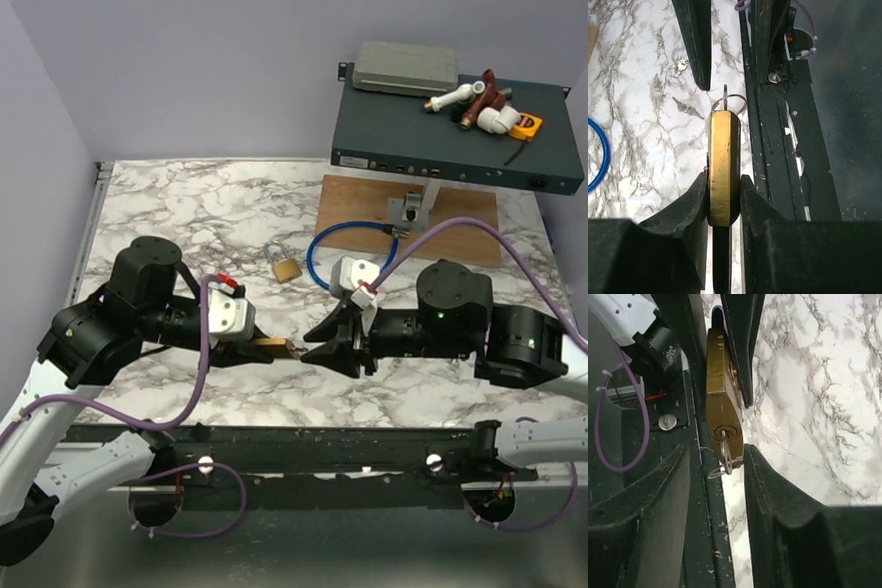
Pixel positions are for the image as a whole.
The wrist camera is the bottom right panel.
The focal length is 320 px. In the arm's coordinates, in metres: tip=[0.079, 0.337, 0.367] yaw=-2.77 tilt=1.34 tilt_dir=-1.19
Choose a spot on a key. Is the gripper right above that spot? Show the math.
Key: pixel (723, 454)
Where the gripper would land: (719, 465)
Offset right in the picture ≈ 0.002 m
Offset up in the picture ≈ 0.005 m
Picture right, in the arm's axes = (cos(yaw), sin(yaw)) = (cos(-2.77), sin(-2.77)) = (-0.932, -0.363)
Picture up, in the arm's axes = (-sin(yaw), cos(yaw)) = (0.363, -0.932)
Move = offset right * picture right + offset up * picture up = 0.002 * (-0.932, -0.363) + 0.005 * (0.363, -0.932) = (0.000, -0.005) m
Target = tip + move = (0.079, 0.337) + (0.000, -0.005) = (0.079, 0.332) m
Distance to move = sqrt(0.000^2 + (-0.005)^2) = 0.005 m
Lined up (within 0.02 m)? 0.005 < 0.02, so yes
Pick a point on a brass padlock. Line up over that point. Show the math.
Brass padlock: pixel (721, 386)
Where the gripper would land: (719, 465)
Offset right in the picture ≈ 0.003 m
Offset up in the picture ≈ 0.025 m
Picture right, in the arm's axes = (cos(yaw), sin(yaw)) = (cos(-2.77), sin(-2.77)) = (-0.932, -0.363)
Picture up, in the arm's axes = (-sin(yaw), cos(yaw)) = (0.363, -0.932)
Move = offset right * picture right + offset up * picture up = 0.003 * (-0.932, -0.363) + 0.025 * (0.363, -0.932) = (0.006, -0.024) m
Target = tip + move = (0.079, 0.337) + (0.006, -0.024) = (0.085, 0.313) m
Distance to move = sqrt(0.006^2 + (-0.024)^2) = 0.025 m
Lined up already (within 0.02 m)? 0.025 >= 0.02, so no
